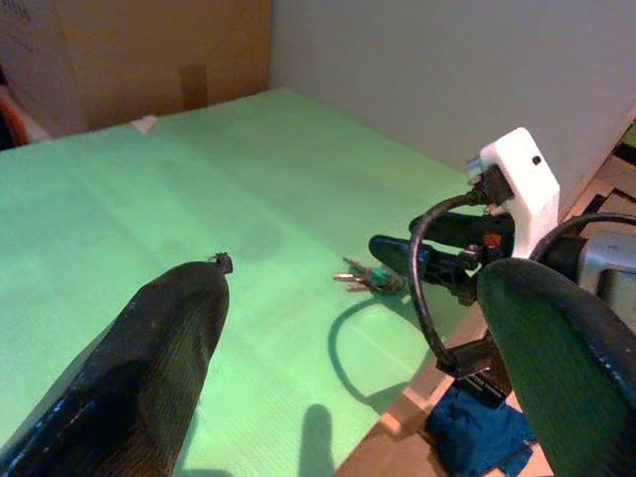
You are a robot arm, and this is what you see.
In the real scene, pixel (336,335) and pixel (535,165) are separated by 7.3 inches, point to point.
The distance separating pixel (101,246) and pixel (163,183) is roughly 4.3 inches.
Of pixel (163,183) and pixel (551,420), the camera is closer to pixel (551,420).
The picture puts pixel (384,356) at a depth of 12.3 inches.
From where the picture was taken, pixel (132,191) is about 16.2 inches away.
